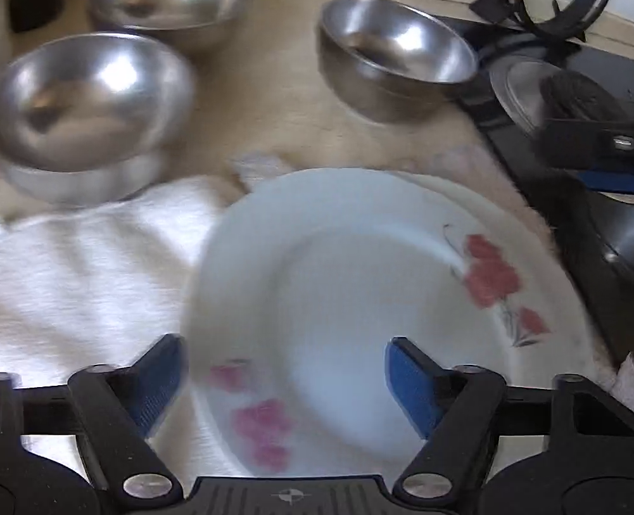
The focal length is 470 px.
(1) Say the depth of the spot at (281, 102). Give it in cm. Answer in JSON.
Solution: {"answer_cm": 31.0}
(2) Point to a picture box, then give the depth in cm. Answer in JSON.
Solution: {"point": null, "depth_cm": null}
(3) For this image, determine the depth of the spot at (120, 74). Give it in cm. Answer in JSON.
Solution: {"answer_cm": 23.5}
(4) Find a white plate. Give the pixel, then the depth in cm. Answer in JSON.
Solution: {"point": [355, 290], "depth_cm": 15.7}
(5) How far off is the white towel at (26, 290) from whoever took this picture in cm? Answer in JSON.
Solution: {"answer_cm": 18.7}
